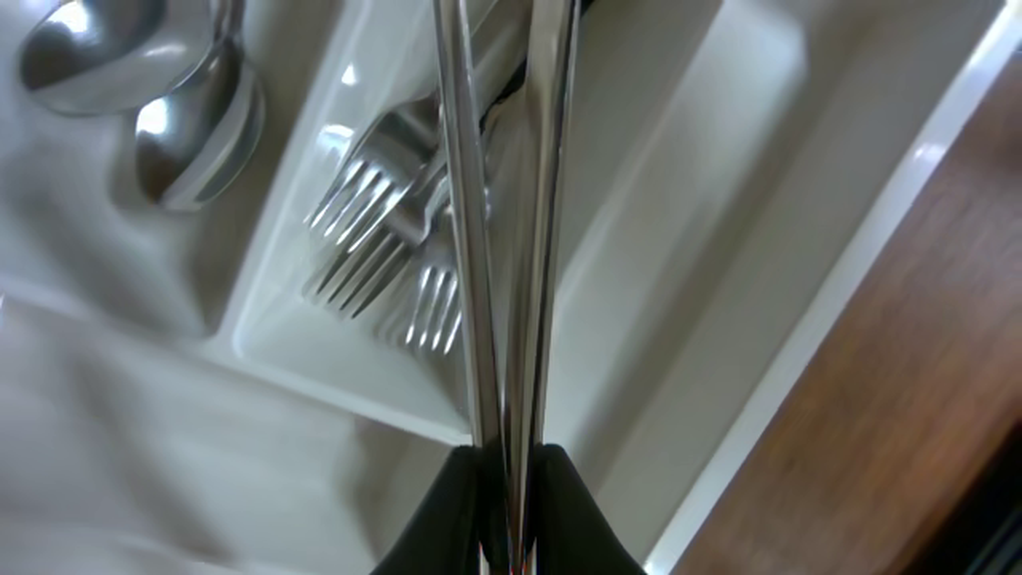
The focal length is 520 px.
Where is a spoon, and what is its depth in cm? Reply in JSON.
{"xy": [197, 125], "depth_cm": 18.3}
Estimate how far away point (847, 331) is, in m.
0.281
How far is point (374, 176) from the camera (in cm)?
20.9
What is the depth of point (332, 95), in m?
0.168
